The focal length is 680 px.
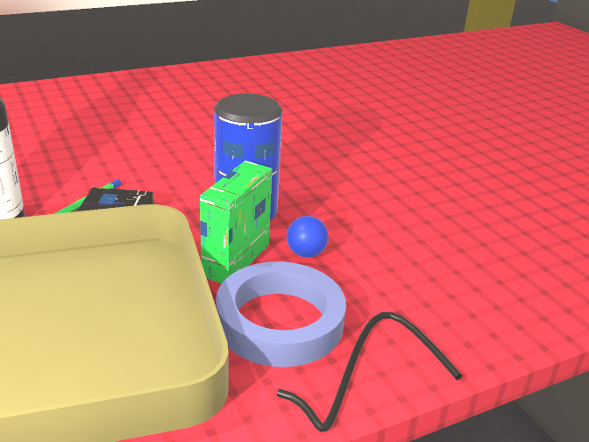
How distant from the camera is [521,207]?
0.760 metres

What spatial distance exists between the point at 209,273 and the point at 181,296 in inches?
1.45

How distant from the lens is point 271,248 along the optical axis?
66.3 cm

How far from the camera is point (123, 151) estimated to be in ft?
2.699

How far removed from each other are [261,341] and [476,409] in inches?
6.88

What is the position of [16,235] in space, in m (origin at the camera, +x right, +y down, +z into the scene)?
(-0.255, 0.013, 0.615)

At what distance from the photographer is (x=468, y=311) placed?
0.598 meters

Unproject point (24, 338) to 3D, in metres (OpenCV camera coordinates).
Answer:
(-0.213, 0.093, 0.530)

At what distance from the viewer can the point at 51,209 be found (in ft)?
2.300

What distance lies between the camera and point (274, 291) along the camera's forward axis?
1.973 ft

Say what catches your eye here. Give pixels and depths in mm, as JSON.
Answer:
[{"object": "box", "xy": [235, 220], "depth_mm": 581}, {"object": "ball", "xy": [307, 236], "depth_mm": 628}]

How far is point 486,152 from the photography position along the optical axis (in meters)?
0.877

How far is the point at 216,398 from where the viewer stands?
1.552 ft

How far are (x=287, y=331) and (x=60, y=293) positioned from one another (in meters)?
0.205
